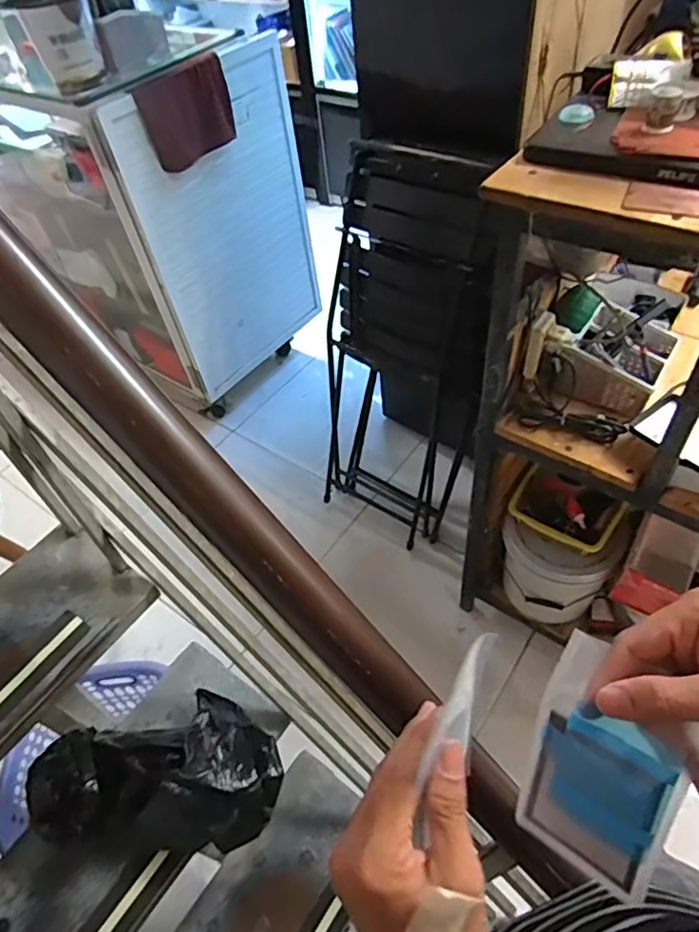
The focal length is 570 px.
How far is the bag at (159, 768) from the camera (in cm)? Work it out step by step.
Opposite edges: (29, 768), (284, 775)
Actual size ≈ 33.6 cm
Apparent size = √((284 - 29)² + (775 - 768)²) = 255 px
Distance from the camera = focal length · actual size / apparent size = 570 · 33.6 / 255 = 75.1 cm
